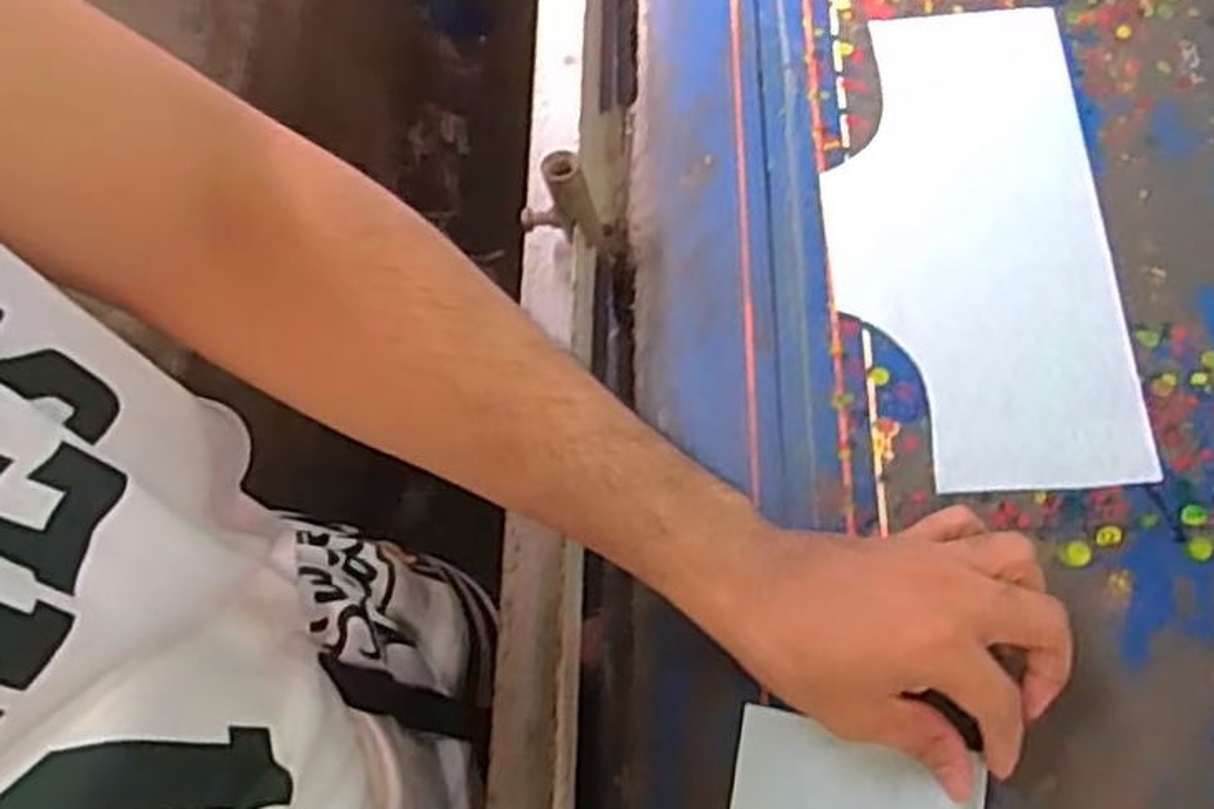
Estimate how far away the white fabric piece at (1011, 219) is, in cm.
56.7
